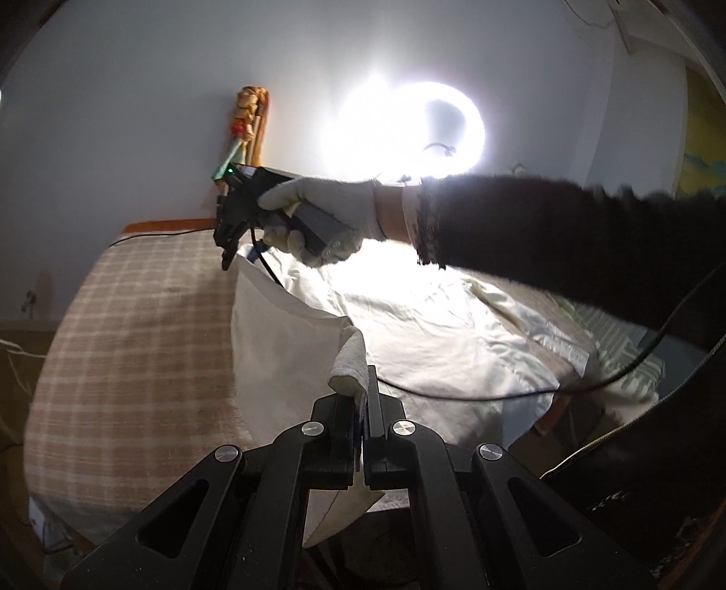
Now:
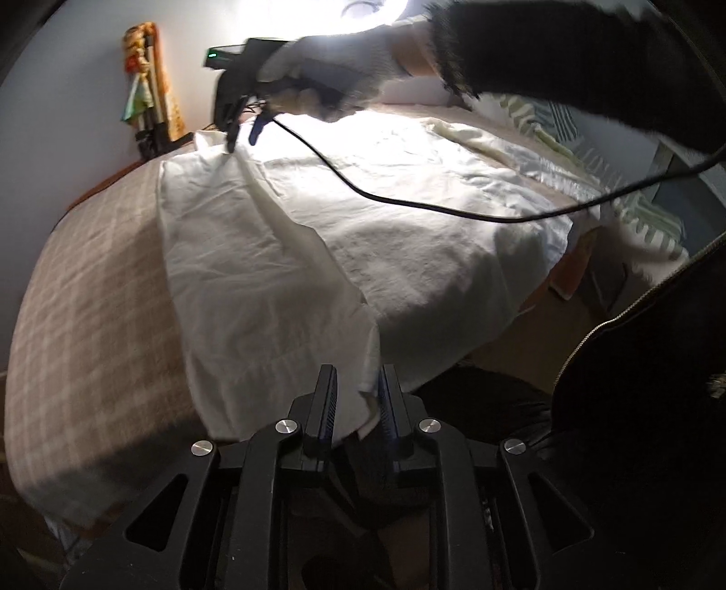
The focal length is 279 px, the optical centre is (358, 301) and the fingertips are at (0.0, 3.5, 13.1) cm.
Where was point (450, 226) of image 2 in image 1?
[477, 391]
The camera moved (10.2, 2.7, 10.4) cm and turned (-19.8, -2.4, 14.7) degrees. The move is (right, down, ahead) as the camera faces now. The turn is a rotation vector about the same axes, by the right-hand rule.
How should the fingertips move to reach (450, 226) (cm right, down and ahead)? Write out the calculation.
Same point in image 1: (477, 391)
Lens distortion: too large to triangulate
Estimated depth ≈ 25.2 cm
Right of the camera ≈ 8.9 cm
Down from the camera ≈ -7.3 cm
Offset = (right, down, depth) − fingertips = (8.9, -7.3, 25.2) − (0.0, 3.5, 13.1) = (8.9, -10.8, 12.1) cm
Between the fingers? no
